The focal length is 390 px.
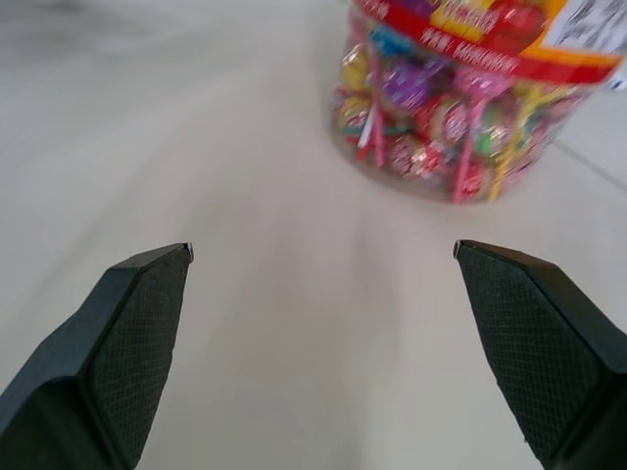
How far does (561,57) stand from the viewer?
168 mm

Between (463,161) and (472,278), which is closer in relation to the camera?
(472,278)

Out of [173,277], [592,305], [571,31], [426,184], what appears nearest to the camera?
[592,305]

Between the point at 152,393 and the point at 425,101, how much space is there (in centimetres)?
18.1

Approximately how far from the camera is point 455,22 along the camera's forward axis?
6.41 inches

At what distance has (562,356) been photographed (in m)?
0.06

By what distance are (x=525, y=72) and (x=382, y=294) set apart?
119mm

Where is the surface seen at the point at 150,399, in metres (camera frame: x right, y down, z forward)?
(-0.030, 0.032, 0.073)

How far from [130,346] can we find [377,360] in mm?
110

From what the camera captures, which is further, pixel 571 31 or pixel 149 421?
pixel 571 31

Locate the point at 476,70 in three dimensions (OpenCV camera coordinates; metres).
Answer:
(0.077, -0.074, 0.174)

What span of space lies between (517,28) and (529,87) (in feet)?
0.10

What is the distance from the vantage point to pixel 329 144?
0.840 feet

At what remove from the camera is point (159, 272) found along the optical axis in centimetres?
8.0

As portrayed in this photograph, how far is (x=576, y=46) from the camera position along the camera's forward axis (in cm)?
16.5

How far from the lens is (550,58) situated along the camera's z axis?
0.17 meters

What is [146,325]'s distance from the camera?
0.07 m

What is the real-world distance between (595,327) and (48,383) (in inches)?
3.28

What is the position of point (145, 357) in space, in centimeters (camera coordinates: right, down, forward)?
(-3.0, 2.3, 7.2)

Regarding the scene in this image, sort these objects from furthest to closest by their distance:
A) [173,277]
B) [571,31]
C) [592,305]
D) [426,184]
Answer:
1. [426,184]
2. [571,31]
3. [173,277]
4. [592,305]

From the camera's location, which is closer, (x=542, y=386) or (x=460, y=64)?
(x=542, y=386)

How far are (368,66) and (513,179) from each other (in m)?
0.11

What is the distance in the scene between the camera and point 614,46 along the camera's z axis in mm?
171
